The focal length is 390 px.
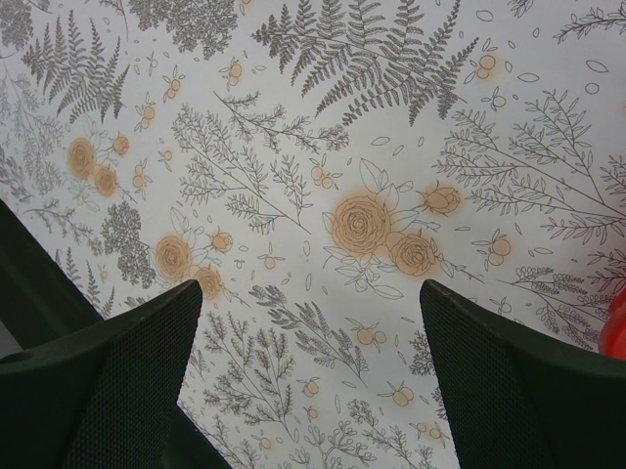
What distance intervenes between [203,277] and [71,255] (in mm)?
171

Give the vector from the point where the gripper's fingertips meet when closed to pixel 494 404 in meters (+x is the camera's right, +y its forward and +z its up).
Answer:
(0.043, -0.061, -0.019)

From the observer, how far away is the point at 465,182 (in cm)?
23.4

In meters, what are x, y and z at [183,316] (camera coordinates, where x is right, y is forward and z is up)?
(-0.043, 0.128, -0.026)

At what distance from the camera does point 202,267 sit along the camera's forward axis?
321 mm

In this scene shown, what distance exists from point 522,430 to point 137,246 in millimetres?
343

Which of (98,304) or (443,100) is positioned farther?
(98,304)

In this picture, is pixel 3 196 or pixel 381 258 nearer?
pixel 381 258

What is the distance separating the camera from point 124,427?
0.295 feet

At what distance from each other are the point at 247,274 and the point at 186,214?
7.7cm

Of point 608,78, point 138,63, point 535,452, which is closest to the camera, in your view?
point 535,452

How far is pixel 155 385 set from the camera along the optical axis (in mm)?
106

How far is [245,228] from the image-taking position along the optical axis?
0.989ft

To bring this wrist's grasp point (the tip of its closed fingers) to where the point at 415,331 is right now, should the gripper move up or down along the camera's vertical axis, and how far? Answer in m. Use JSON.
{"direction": "down", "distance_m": 0.042}

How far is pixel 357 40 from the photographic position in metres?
0.254

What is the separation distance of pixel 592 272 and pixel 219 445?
0.309 meters

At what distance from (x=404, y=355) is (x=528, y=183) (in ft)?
0.435

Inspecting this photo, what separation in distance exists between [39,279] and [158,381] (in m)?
0.399

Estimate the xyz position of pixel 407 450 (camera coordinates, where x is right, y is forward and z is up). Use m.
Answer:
(0.065, 0.262, -0.146)

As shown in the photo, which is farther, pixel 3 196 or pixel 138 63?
pixel 3 196

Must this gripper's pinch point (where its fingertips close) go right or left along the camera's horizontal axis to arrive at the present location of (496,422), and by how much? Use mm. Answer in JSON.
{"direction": "right", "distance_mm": 44}

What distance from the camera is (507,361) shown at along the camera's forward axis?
8.3 cm

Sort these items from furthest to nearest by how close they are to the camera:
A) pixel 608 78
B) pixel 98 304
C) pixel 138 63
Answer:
pixel 98 304 → pixel 138 63 → pixel 608 78

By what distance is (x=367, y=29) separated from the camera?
25.0 centimetres

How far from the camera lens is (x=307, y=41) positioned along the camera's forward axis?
26.8 cm

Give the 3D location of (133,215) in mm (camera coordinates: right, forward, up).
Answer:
(-164, 350, 21)

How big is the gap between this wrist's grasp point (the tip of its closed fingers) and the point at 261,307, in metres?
0.160
